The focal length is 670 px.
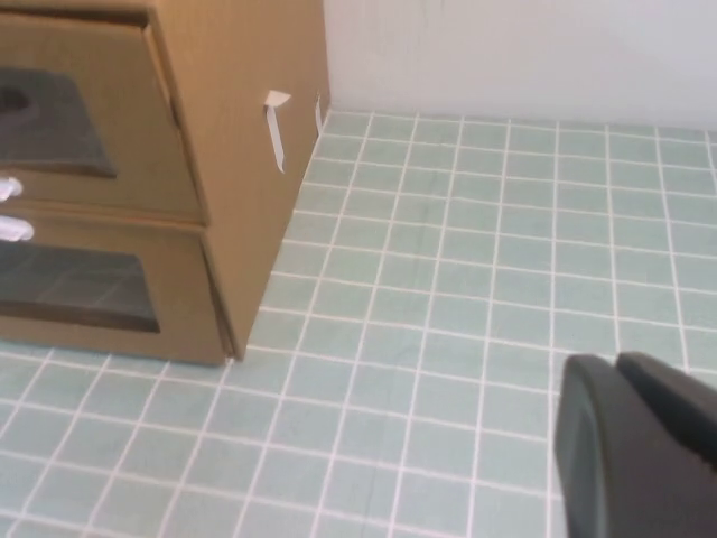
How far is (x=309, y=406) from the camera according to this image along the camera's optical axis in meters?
0.498

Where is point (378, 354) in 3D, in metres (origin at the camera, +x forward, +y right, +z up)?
(0.527, 0.022, -0.061)

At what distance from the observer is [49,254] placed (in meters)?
0.490

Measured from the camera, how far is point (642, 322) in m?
0.536

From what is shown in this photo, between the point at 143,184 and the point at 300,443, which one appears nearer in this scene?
the point at 143,184

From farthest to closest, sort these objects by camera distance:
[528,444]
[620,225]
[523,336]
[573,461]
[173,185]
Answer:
[620,225]
[523,336]
[528,444]
[173,185]
[573,461]

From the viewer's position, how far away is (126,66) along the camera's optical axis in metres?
0.350

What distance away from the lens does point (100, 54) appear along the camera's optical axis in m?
0.347

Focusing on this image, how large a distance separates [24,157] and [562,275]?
1.364 ft

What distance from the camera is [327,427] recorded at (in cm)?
48.6

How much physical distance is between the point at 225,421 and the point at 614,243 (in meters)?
0.364

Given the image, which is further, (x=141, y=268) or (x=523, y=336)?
(x=523, y=336)

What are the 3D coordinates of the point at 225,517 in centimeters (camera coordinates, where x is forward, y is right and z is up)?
(44.4, -8.1, -15.7)

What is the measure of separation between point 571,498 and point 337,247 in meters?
0.508

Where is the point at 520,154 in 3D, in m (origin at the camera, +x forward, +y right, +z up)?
(0.688, 0.173, 0.124)

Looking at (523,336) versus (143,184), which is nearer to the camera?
(143,184)

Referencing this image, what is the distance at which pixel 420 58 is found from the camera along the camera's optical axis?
704mm

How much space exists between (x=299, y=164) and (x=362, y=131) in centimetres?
11.0

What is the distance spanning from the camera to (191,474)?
0.466m

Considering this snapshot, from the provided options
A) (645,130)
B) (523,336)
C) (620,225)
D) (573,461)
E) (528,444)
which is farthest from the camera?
(645,130)

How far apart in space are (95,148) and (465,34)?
41.6 centimetres

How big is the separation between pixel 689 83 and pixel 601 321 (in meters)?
0.293

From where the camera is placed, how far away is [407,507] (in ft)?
1.450
